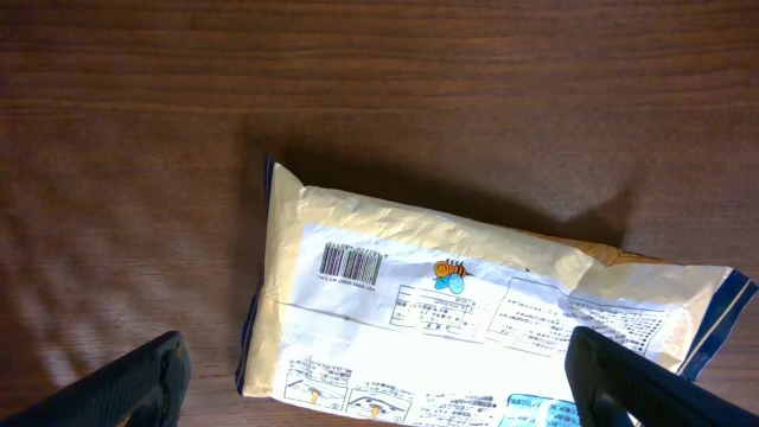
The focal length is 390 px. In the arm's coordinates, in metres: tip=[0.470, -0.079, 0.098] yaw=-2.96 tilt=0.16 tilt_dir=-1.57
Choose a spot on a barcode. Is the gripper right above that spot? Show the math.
Barcode: pixel (351, 262)
Spot straight below the gripper: (374, 245)
Error right in the image ≈ -0.011 m
Error up in the image ≈ -0.008 m
Image right, in the arm's axes = (cos(yaw), sin(yaw)) = (cos(-2.96), sin(-2.96)) = (-0.984, -0.181)
Image up, in the arm's axes = (-sin(yaw), cos(yaw)) = (0.181, -0.984)
Move = error right · image right + error up · image up = -0.011 · (-0.984, -0.181) + (-0.008) · (0.181, -0.984) = (0.009, 0.010) m
New position = tip + move = (0.470, -0.079) + (0.009, 0.010) = (0.479, -0.069) m
Distance to move = √(0.009² + 0.010²) = 0.013 m
Lined up (within 0.02 m)? 0.013 < 0.02, so yes
